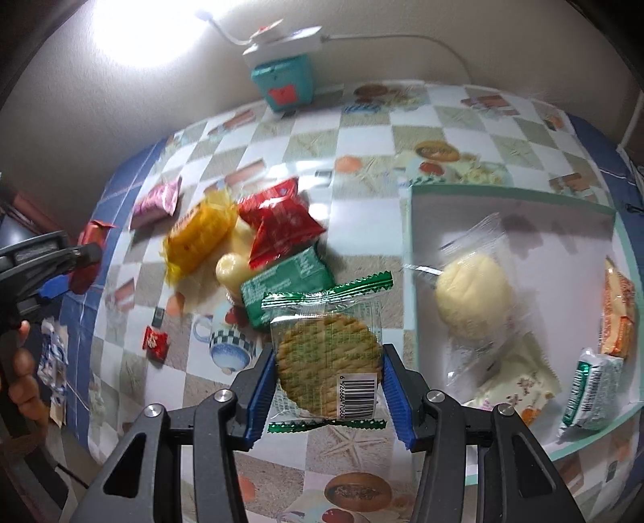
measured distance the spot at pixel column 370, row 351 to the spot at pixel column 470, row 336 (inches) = 3
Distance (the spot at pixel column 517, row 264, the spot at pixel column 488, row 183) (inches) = 4
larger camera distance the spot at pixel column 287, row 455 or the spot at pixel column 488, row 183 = spot at pixel column 488, row 183
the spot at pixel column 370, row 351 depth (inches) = 4
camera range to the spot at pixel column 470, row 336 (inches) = 5
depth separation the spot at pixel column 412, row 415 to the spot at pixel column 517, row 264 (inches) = 4
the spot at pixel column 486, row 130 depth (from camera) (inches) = 9
